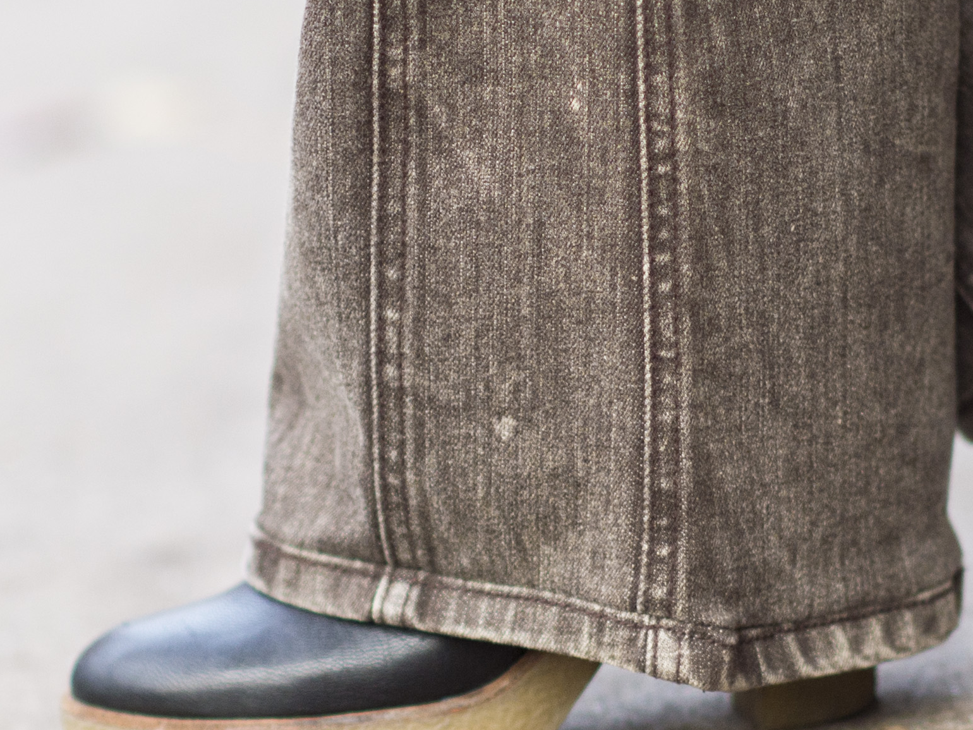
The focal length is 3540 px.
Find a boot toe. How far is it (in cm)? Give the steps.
Position in the image: (275, 663)
Opposite edges: (73, 668), (513, 663)
Span in pixels = √((513 - 73)² + (668 - 663)²) = 440 px
Actual span ≈ 13.7 cm
Distance from the camera = focal length × actual span / span in pixels = 3540 × 13.7 / 440 = 110.2 cm
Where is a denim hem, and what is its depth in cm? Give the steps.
Position in the image: (603, 624)
Opposite edges: (250, 576), (940, 641)
Span in pixels = √((940 - 250)² + (641 - 576)²) = 693 px
Actual span ≈ 21.0 cm
Distance from the camera = focal length × actual span / span in pixels = 3540 × 21.0 / 693 = 107.3 cm
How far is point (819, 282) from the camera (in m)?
1.042
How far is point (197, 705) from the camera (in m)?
1.105
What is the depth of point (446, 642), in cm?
108.8
